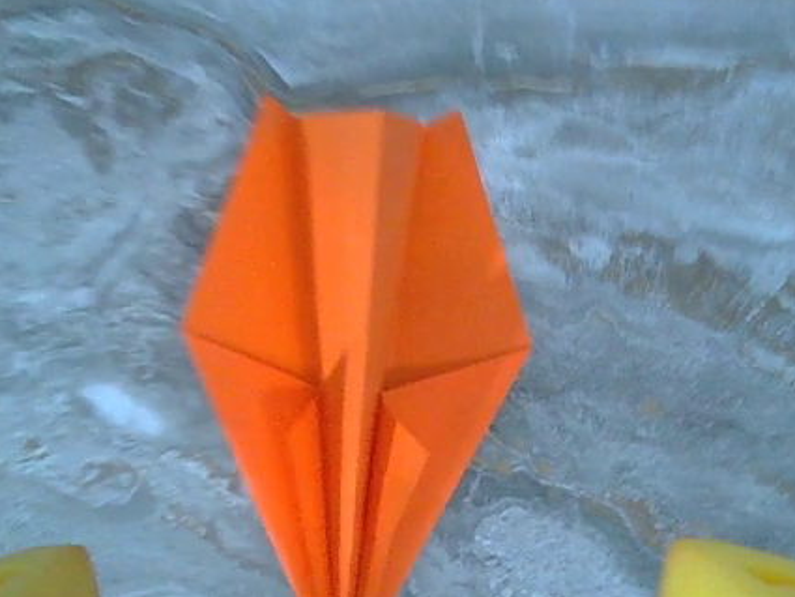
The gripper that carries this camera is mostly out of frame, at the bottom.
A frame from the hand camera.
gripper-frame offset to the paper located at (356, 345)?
left by 0.006 m, down by 0.041 m, forward by 0.139 m
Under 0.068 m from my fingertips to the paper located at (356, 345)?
no
